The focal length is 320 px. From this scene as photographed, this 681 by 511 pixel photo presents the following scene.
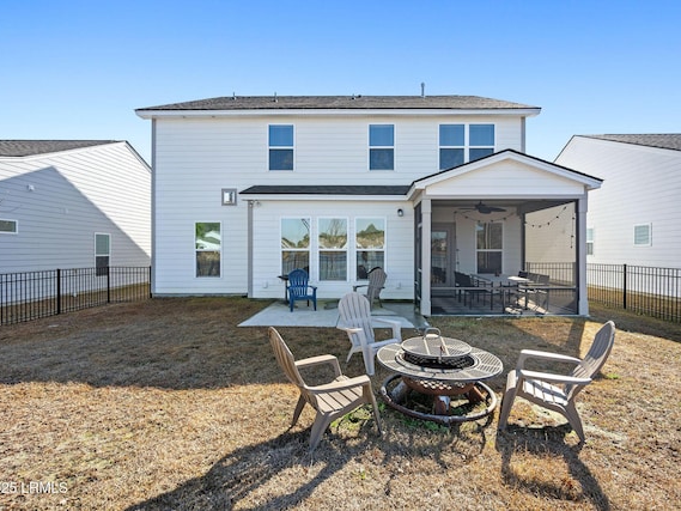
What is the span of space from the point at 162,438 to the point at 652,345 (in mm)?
7834

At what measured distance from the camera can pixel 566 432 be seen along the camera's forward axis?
3041 millimetres

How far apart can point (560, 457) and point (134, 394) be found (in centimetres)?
470

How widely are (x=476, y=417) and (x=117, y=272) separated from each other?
1563cm

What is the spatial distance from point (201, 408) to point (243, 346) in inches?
85.1

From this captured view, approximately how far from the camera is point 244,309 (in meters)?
9.14

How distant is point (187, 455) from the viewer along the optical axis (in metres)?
2.88

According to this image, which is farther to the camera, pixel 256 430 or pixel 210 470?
pixel 256 430

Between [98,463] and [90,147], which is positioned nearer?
[98,463]

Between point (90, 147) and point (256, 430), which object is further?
point (90, 147)

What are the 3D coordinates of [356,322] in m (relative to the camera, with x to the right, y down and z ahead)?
(0.27, 1.08, 5.14)

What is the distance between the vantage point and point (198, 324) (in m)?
7.49

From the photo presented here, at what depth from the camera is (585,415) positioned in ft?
11.0

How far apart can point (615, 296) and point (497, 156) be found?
7.91 meters

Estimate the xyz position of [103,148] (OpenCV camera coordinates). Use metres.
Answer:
(-9.87, -4.48, 13.88)

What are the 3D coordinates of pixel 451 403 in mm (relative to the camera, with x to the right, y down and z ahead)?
(1300, 1712, 3621)

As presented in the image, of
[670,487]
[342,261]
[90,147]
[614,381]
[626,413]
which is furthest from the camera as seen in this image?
[90,147]

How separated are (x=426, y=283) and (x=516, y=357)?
299 cm

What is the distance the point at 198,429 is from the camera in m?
3.29

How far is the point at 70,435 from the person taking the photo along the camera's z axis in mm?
3269

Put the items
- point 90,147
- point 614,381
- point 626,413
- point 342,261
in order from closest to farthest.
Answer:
point 626,413 → point 614,381 → point 342,261 → point 90,147

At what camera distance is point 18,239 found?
1052cm

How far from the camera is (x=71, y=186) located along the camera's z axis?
40.8 ft
